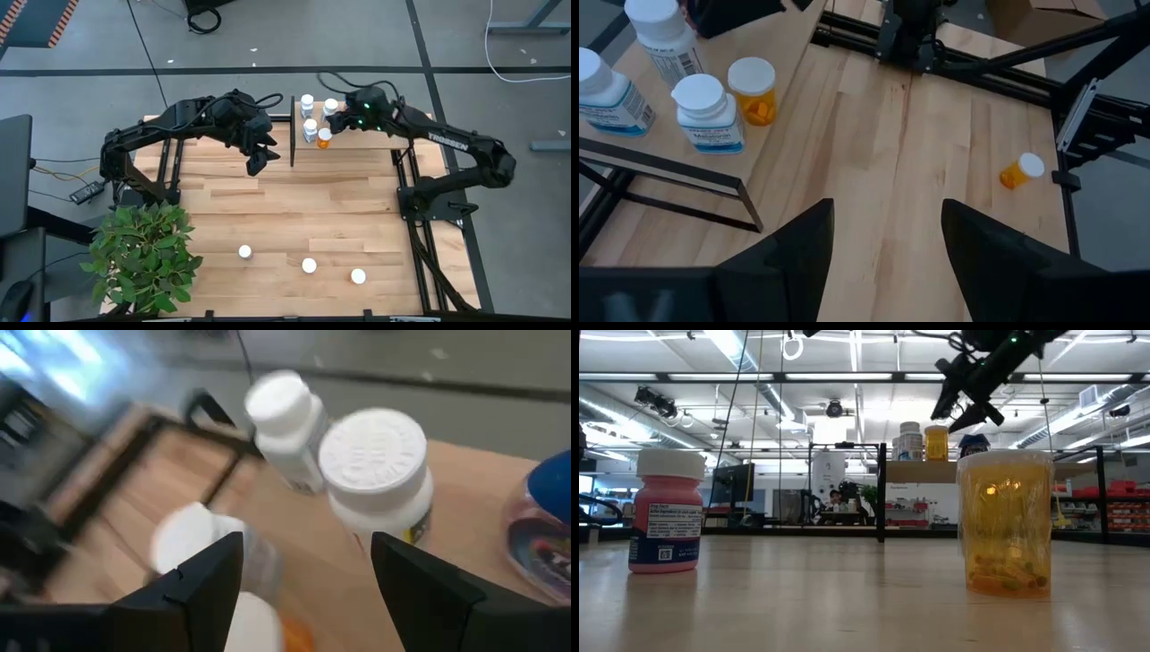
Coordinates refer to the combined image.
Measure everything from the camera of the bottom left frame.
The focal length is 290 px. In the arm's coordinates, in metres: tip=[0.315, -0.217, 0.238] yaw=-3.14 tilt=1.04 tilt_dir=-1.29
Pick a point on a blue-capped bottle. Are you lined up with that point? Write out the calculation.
Blue-capped bottle: at (549, 512)
Where the gripper would land if it went straight down: (363, 603)
Offset right in the image ≈ 0.085 m
Offset up in the image ≈ 0.010 m
Image right, in the arm's axes = (cos(yaw), sin(yaw)) = (cos(-3.14), sin(-3.14)) = (-1.000, -0.002)
Image up, in the arm's axes = (-sin(yaw), cos(yaw)) = (0.002, -1.000)
Move = offset right * image right + offset up * image up = 0.085 * (-1.000, -0.002) + 0.010 * (0.002, -1.000) = (-0.085, -0.010) m
Goal = tip + move = (0.315, -0.217) + (-0.085, -0.010) = (0.230, -0.227) m
Distance to move = sqrt((-0.085)^2 + (-0.010)^2) = 0.086 m
Lined up (within 0.02 m)? 0.086 >= 0.02, so no
